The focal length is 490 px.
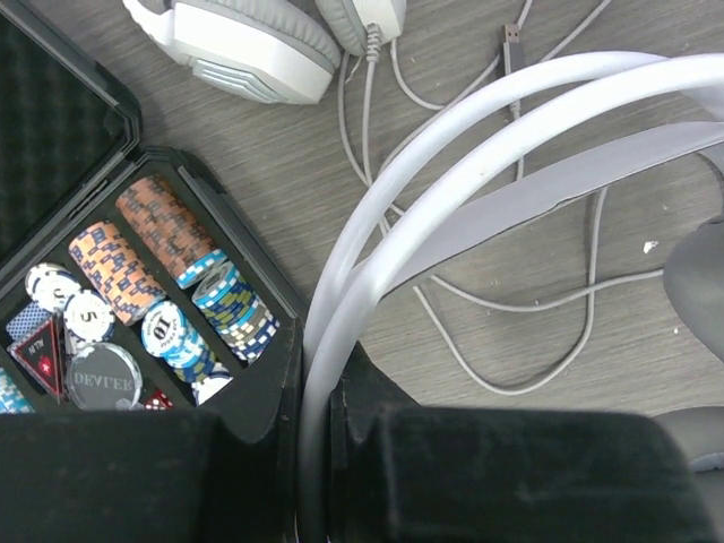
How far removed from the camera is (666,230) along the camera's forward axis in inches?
13.81

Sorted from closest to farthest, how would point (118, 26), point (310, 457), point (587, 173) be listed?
1. point (310, 457)
2. point (587, 173)
3. point (118, 26)

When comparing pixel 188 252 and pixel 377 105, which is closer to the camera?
pixel 188 252

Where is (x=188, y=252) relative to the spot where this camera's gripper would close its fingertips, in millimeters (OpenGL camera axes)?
(-101, 31, -168)

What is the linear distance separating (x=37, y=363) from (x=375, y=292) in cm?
36.9

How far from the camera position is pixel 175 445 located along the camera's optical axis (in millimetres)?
31

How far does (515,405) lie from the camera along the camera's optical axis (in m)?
0.379

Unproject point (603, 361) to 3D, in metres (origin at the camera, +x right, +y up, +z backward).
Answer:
(0.174, -0.065, -0.368)

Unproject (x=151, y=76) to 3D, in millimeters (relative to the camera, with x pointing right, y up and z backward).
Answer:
(-166, 153, -371)

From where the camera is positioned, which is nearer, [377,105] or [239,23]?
[239,23]

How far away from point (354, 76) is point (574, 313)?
0.769 feet

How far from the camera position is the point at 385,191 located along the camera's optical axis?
11.2 cm

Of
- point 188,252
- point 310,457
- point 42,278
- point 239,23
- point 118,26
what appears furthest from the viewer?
point 118,26

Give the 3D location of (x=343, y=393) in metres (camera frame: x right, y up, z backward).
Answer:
(-0.004, -0.022, -0.089)

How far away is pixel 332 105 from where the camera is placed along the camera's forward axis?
361mm

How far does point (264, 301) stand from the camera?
33.4 centimetres

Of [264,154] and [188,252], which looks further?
[264,154]

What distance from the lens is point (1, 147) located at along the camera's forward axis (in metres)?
0.312

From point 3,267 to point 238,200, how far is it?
0.599 ft

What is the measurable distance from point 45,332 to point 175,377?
0.107m

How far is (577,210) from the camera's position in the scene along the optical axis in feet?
1.165

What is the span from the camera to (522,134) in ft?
0.301

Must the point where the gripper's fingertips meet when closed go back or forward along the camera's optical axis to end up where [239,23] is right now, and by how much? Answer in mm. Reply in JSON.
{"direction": "forward", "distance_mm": 115}

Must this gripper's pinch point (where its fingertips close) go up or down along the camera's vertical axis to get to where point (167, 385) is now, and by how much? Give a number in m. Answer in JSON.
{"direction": "down", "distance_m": 0.065}

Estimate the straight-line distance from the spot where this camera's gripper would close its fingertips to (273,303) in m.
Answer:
0.190

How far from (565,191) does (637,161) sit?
0.017m

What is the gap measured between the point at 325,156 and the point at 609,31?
0.680 feet
